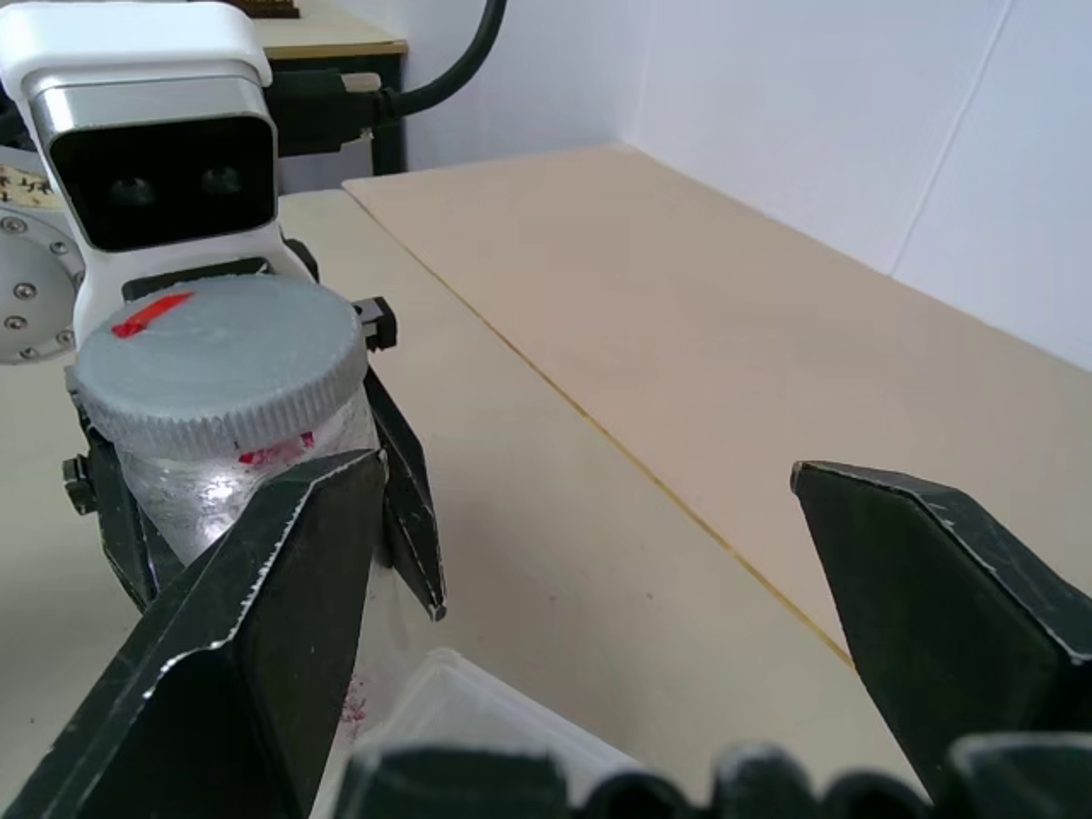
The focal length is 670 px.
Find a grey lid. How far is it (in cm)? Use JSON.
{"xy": [236, 371], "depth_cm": 11.0}
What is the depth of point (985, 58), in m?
0.530
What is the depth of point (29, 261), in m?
0.181
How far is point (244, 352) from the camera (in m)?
0.115
